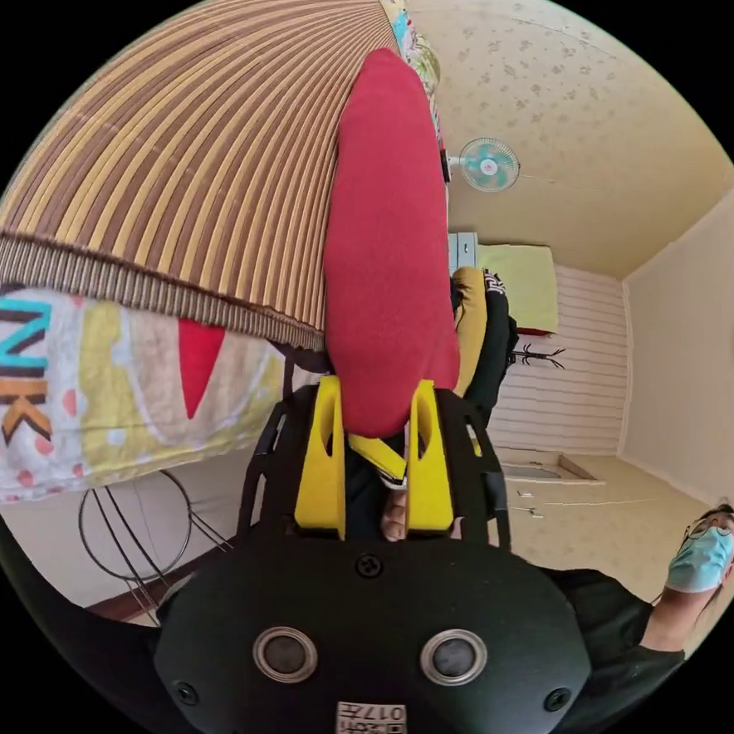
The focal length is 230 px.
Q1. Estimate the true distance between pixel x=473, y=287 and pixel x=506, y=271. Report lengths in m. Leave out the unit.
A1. 2.40

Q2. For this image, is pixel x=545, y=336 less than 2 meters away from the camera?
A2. No

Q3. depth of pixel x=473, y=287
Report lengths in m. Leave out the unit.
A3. 0.54

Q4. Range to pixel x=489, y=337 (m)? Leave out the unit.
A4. 0.56

